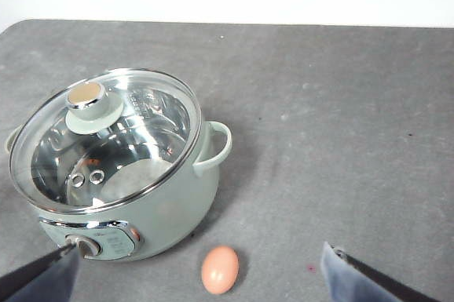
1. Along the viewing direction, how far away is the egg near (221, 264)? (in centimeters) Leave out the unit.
40.8
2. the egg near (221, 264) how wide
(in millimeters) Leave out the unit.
43
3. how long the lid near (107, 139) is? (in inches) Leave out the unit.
9.2
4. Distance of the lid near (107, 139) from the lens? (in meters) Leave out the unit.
0.509
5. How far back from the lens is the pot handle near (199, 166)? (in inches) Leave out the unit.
15.6
